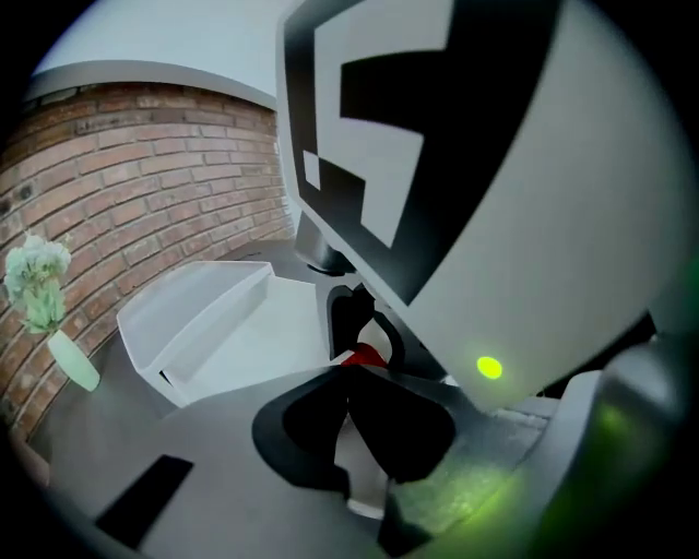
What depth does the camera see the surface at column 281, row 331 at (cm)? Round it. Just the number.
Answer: 20
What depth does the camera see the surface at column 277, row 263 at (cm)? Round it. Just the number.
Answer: 47
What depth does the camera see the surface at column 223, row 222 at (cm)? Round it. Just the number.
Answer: 55
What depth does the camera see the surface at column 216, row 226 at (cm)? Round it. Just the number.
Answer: 53
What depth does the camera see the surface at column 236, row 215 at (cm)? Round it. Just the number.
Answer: 61
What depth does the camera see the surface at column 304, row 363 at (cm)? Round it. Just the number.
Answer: 16
